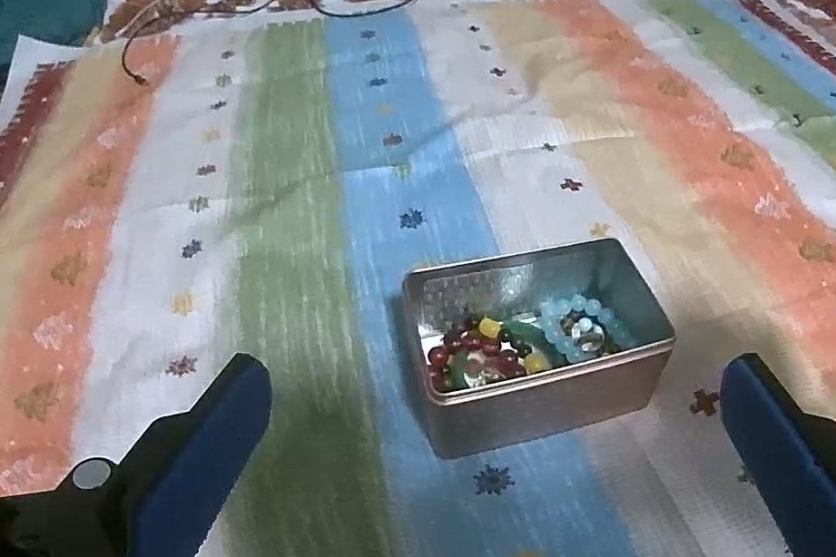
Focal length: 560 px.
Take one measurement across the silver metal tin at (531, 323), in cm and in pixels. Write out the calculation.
True size ≈ 11.4 cm
Endpoints: (517, 254), (554, 434)
Size in the image = √((554 - 517)² + (434 - 254)²) = 184 px
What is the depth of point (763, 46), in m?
0.78
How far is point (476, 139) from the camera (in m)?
0.54
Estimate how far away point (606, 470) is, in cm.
29.4
